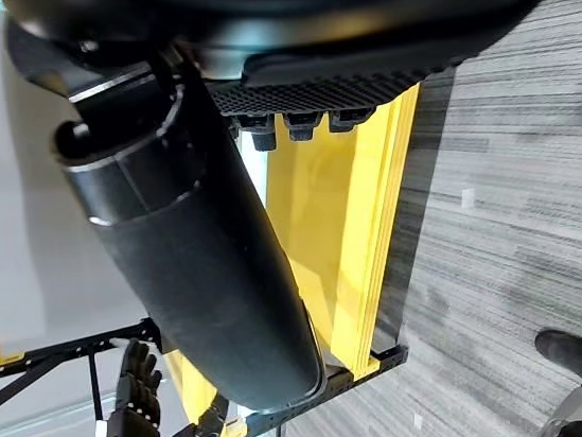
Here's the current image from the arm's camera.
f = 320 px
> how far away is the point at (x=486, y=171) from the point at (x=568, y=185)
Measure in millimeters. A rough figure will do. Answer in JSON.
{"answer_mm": 139}
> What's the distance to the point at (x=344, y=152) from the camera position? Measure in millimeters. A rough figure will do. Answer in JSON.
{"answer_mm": 739}
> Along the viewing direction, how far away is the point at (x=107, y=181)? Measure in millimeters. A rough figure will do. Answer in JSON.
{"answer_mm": 57}
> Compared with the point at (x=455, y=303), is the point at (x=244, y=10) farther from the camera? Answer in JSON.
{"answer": false}
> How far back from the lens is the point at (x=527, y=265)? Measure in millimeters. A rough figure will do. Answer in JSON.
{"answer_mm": 656}
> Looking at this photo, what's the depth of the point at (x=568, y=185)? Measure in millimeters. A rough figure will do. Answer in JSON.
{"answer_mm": 596}
